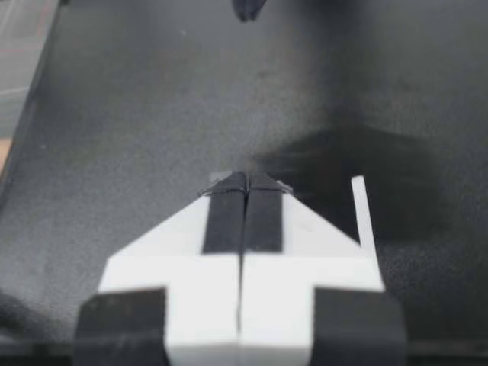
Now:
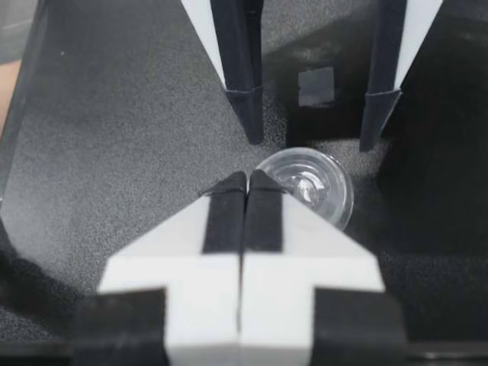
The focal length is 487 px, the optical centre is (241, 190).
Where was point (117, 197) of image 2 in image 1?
[83, 249]
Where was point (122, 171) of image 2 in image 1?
[87, 231]
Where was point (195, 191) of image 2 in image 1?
hidden
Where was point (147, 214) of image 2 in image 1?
[105, 261]
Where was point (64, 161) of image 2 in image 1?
[43, 223]
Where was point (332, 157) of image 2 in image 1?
hidden
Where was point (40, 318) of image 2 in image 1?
[21, 332]
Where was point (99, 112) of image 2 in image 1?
[72, 189]
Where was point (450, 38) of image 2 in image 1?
[302, 157]
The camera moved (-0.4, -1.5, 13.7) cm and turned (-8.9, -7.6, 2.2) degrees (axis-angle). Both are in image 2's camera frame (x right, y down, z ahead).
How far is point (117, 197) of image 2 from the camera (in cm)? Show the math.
In image 1: (83, 249)
Lens distortion: small
Without the rotation = (83, 249) rotated by (8.9, 7.6, -2.2) degrees = (154, 177)
Shift in x = 154 - 117 = 37 px
Pixels from centre = 154 - 241 = -87 px
Depth = (focal length * move right - pixels from centre * move ahead) / shift = (487 * (-0.4) - (-87) * 13.7) / 37 = (-194.8 - (-1191.9)) / 37 = 997.1 / 37 = 26.9 cm
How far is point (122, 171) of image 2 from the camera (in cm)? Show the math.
In image 1: (87, 231)
Lens distortion: small
Without the rotation = (87, 231) rotated by (8.9, 7.6, -2.2) degrees = (156, 159)
Shift in x = 156 - 122 = 34 px
Pixels from centre = 156 - 241 = -85 px
Depth = (focal length * move right - pixels from centre * move ahead) / shift = (487 * (-0.4) - (-85) * 13.7) / 34 = (-194.8 - (-1164.5)) / 34 = 969.7 / 34 = 28.5 cm
